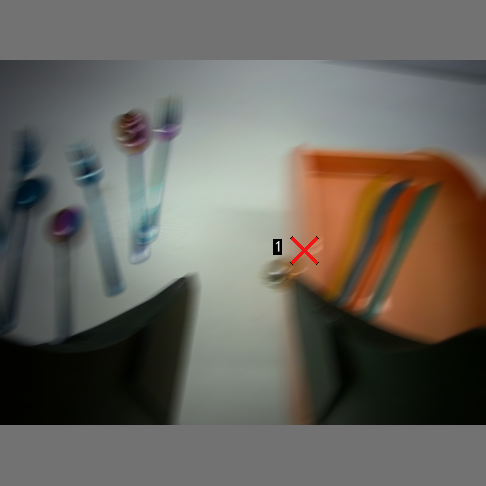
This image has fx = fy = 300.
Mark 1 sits four centimetres from the gripper's fingertips.
